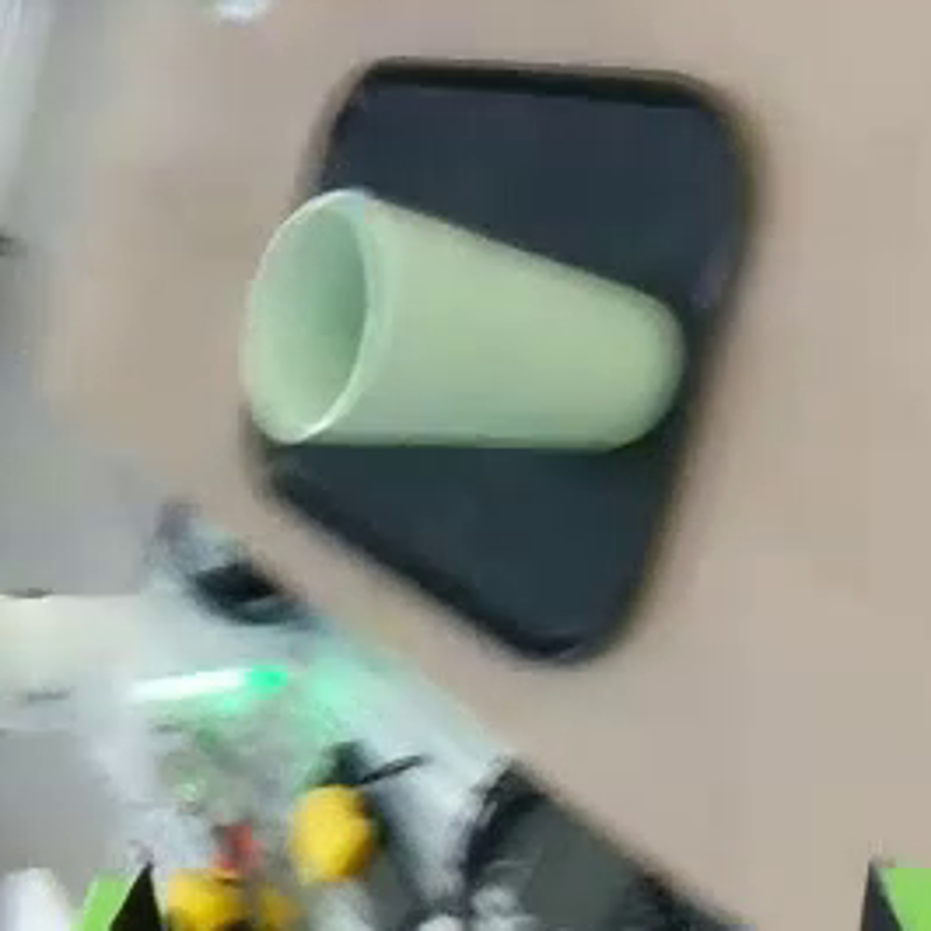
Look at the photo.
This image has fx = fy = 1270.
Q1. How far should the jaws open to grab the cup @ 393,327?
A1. 80 millimetres.

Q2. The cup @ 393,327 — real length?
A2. 178 millimetres.

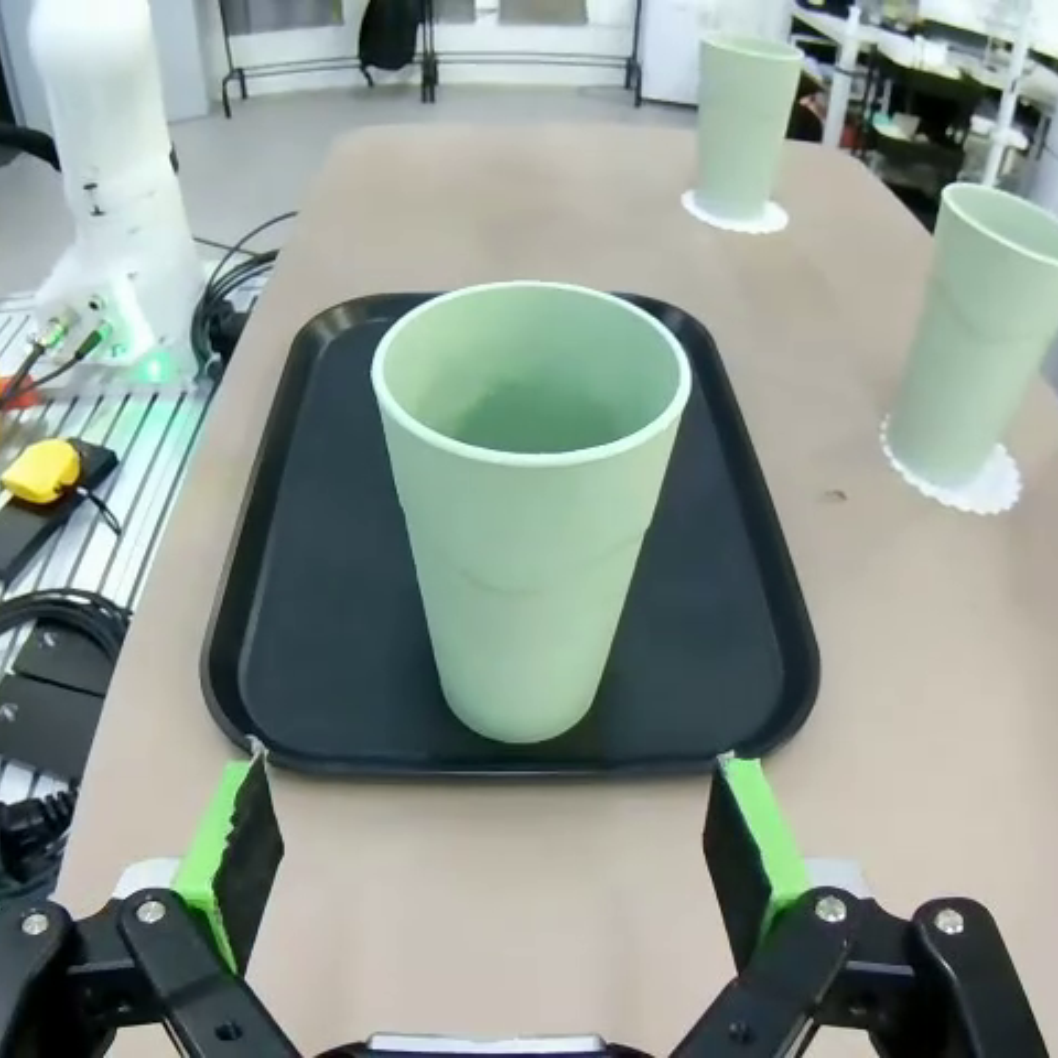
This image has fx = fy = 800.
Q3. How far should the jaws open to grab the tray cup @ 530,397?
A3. 73 millimetres.

